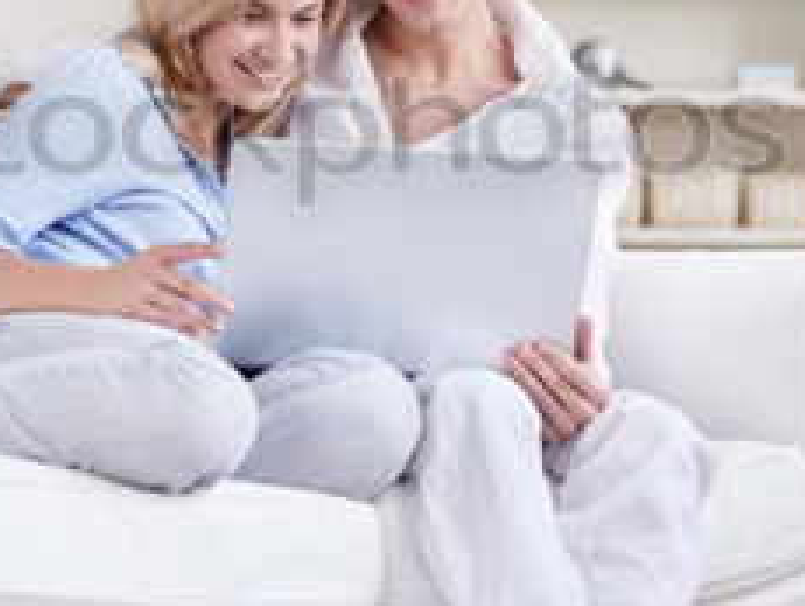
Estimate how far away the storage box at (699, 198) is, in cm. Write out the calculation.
Edge pixels: (647, 198), (740, 198)
Physical size ≈ 16.7 cm
Size in the image = 740 − 647 = 93 px
Focal length ≈ 2480 px
Depth = focal length × physical size / size in the image = 2480 × 16.7 / 93 = 445.3 cm
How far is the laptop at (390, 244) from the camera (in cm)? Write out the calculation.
Edge pixels: (226, 253), (591, 268)
Physical size ≈ 31.5 cm
Size in the image = √((591 − 226)² + (268 − 253)²) = 365 px
Depth = focal length × physical size / size in the image = 2480 × 31.5 / 365 = 214.0 cm
